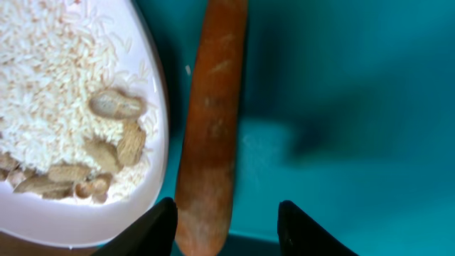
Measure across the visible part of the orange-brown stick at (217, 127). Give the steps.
Actual size ≈ 2.1 cm
Opposite edges: (186, 125), (237, 129)
Size in the image = √((237 − 186)² + (129 − 125)²) = 51 px
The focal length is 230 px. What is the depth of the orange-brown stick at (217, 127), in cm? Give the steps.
Distance from the camera = focal length × actual size / size in the image = 230 × 2.1 / 51 = 9.5 cm
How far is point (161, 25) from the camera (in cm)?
9.9
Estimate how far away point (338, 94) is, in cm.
9.6
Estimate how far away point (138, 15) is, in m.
0.094
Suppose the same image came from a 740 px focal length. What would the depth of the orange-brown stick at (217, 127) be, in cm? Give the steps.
Distance from the camera = focal length × actual size / size in the image = 740 × 2.1 / 51 = 30.5 cm
